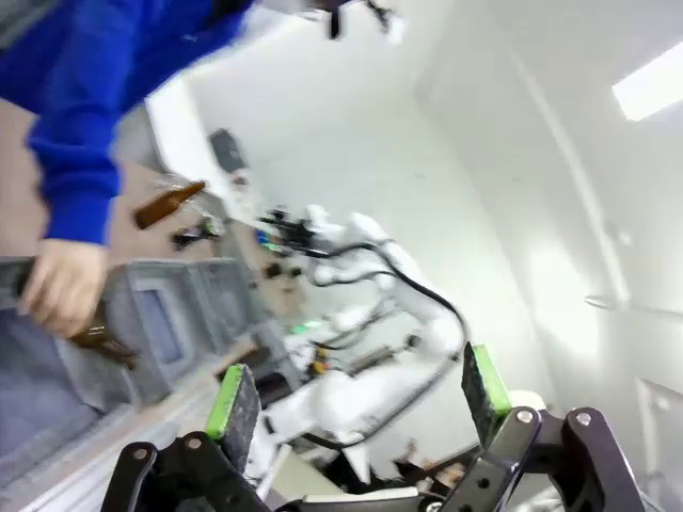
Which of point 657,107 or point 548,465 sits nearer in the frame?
point 548,465

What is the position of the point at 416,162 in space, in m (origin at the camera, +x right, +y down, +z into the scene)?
(0.765, -1.025, 3.856)

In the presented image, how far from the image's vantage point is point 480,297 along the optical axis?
151.18 inches

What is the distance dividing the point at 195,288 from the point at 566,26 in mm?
2048

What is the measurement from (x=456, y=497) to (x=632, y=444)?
348.8cm

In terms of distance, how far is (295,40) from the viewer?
2.374m

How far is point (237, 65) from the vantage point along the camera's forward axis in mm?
2433

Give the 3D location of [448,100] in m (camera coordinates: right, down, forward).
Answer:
(1.002, -1.522, 3.344)

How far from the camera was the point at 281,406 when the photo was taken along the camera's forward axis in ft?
3.332

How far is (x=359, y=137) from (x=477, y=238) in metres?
1.615

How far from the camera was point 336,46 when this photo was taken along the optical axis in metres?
2.575

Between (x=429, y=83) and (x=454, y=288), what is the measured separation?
210.1 cm

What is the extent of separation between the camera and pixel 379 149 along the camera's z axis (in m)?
3.865

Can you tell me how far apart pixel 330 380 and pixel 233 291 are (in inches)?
15.75

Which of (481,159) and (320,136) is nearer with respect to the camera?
(481,159)

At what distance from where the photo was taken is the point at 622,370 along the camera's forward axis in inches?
86.93

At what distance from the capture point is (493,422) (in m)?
0.104

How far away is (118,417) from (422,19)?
9.965ft

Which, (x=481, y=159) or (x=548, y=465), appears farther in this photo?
(x=481, y=159)

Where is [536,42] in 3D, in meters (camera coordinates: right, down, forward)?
(1.110, -1.260, 1.768)

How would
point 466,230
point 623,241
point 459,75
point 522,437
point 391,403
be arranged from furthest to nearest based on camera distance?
1. point 466,230
2. point 459,75
3. point 623,241
4. point 391,403
5. point 522,437

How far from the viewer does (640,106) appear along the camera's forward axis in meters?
1.242

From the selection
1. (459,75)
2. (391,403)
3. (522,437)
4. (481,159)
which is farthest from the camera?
(481,159)
